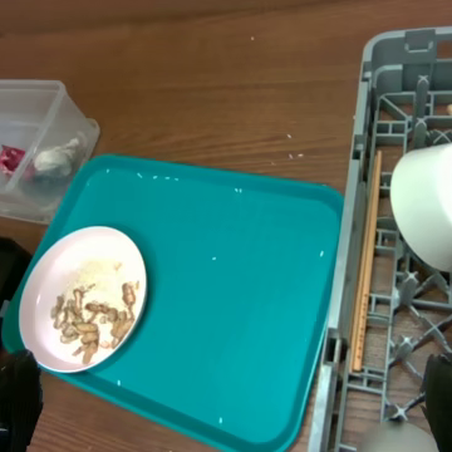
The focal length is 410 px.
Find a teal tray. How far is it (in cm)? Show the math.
Pixel: (234, 231)
Edges: (158, 421), (195, 167)
Span in the image = sqrt((195 - 158)^2 + (421 - 167)^2) = 257 px
Physical span: about 31.1 cm
Depth = focal length * physical span / span in the image = 410 * 31.1 / 257 = 49.6 cm
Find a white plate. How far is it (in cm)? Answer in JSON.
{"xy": [98, 244], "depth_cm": 55.4}
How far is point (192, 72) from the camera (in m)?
0.66
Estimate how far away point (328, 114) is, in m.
0.54
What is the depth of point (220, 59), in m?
0.65
